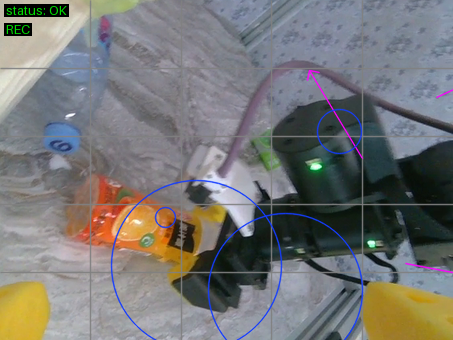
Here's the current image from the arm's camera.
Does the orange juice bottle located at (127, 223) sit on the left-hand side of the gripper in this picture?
yes

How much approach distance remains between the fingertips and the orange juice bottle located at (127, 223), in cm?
16.7

